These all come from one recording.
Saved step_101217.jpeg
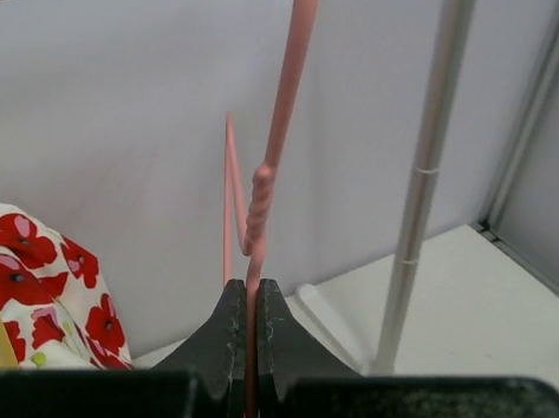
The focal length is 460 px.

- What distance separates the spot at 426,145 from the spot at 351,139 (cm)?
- That's roughly 26.0 centimetres.
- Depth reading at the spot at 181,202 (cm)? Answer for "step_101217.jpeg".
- Maybe 53.6 centimetres.
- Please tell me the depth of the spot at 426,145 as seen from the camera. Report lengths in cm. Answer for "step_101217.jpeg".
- About 36.4 centimetres from the camera.
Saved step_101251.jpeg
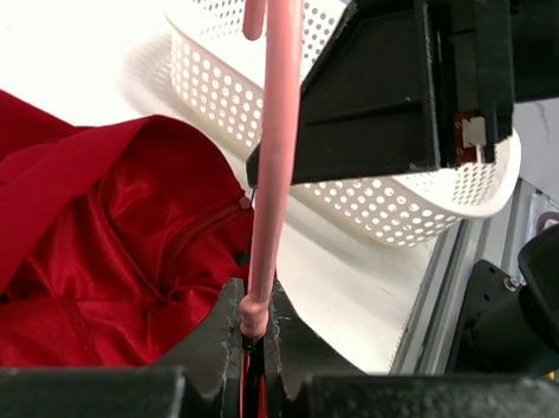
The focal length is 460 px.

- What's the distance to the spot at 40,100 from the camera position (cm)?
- Around 38.6 centimetres.
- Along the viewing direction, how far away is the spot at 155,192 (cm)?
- The camera is 25.9 centimetres from the spot at 155,192.
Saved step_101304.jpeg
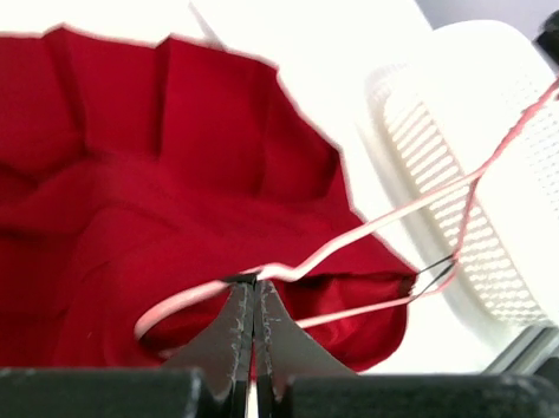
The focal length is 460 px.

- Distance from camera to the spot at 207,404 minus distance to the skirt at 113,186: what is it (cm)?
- I'd say -28.9 centimetres.
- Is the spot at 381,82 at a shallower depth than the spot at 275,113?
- No.
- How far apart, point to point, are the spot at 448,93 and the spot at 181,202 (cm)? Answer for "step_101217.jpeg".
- ~31.6 centimetres
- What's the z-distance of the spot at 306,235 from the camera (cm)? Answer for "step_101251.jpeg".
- Its depth is about 40.4 centimetres.
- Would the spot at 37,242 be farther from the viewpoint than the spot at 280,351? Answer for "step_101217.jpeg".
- Yes.
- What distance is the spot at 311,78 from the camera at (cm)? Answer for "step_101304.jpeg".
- Its depth is about 52.6 centimetres.
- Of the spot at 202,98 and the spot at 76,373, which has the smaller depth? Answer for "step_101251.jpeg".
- The spot at 76,373 is closest.
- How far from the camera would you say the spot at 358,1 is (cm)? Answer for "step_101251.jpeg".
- It's about 17.0 centimetres away.
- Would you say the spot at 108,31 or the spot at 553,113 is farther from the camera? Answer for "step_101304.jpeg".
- The spot at 553,113, I'd say.
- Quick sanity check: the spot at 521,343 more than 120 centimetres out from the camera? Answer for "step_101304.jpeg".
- No.
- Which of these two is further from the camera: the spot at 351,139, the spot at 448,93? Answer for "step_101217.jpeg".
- My answer is the spot at 351,139.
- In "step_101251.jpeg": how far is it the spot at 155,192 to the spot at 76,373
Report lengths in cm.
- About 23.4 centimetres apart.
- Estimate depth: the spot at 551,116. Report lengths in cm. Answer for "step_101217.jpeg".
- I'd say 73.9 centimetres.
